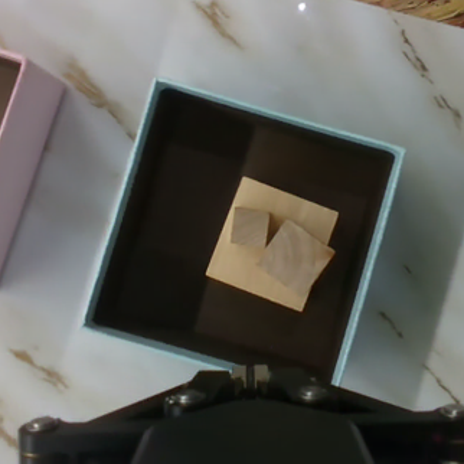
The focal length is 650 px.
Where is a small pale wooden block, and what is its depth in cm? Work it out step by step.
Location: (250, 219)
Endpoints: (232, 225), (269, 230)
Apparent size = sqrt((269 - 232)^2 + (230 - 225)^2) = 37 px
True size ≈ 2.0 cm
Distance = focal length * true size / apparent size = 650 * 2.0 / 37 = 35.1 cm
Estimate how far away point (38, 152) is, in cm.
41.3
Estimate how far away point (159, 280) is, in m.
0.420
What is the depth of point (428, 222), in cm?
42.4
